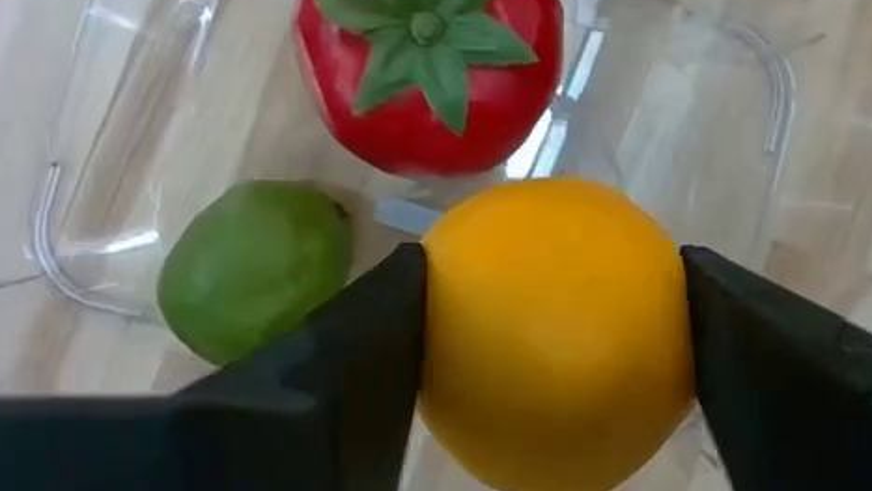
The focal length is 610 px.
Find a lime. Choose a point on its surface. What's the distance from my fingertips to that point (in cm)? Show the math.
Where the fingertips would meet: at (554, 270), depth ~ 11.0 cm
Lime: at (254, 266), depth ~ 15.0 cm
Ahead = object depth - fingertip depth = 15.0 - 11.0 = 4.0 cm
Right of the fingertips ~ -7.1 cm
Down from the fingertips ~ 0.6 cm
Total distance = sqrt(ahead**2 + right**2 + down**2) = sqrt(4.0**2 + (-7.1)**2 + 0.6**2) = 8.2 cm
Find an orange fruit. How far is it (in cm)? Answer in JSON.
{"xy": [553, 312], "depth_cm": 8.5}
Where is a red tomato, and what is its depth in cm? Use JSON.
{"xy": [432, 34], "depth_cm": 13.1}
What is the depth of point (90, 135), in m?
0.190
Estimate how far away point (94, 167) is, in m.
0.190
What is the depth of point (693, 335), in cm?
9.6
